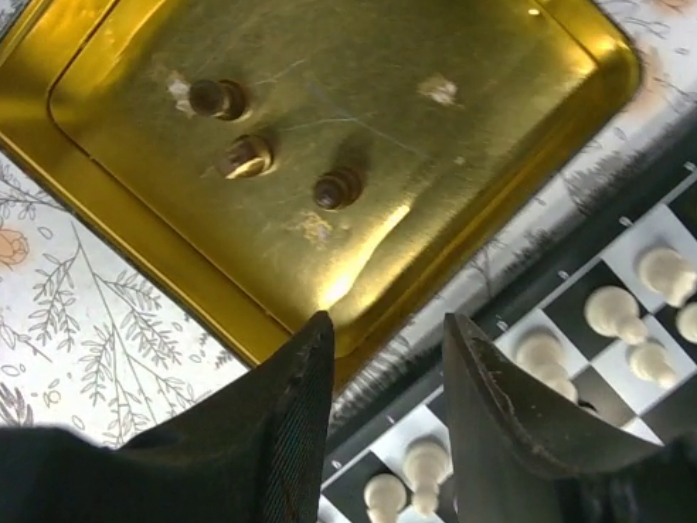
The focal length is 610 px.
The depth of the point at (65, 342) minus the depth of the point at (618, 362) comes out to five centimetres.
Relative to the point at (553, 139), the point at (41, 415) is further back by seven centimetres.
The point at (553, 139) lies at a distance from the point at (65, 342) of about twenty-three centimetres.
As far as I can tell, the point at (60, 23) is twenty-two centimetres from the camera.
